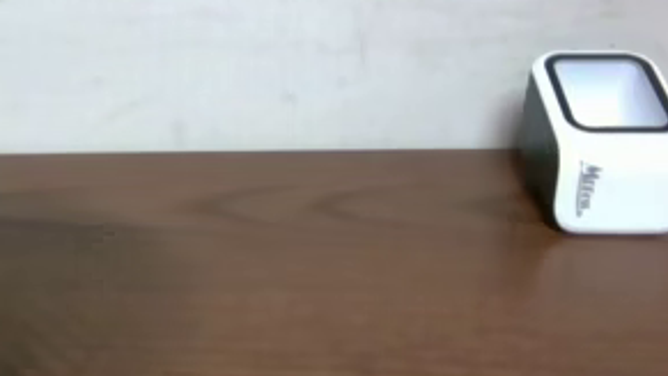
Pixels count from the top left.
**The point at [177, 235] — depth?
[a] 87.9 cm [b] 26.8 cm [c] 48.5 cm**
[c] 48.5 cm

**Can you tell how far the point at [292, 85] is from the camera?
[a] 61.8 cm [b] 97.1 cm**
[a] 61.8 cm

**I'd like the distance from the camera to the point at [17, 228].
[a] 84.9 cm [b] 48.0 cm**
[b] 48.0 cm

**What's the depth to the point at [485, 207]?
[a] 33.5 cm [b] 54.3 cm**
[b] 54.3 cm

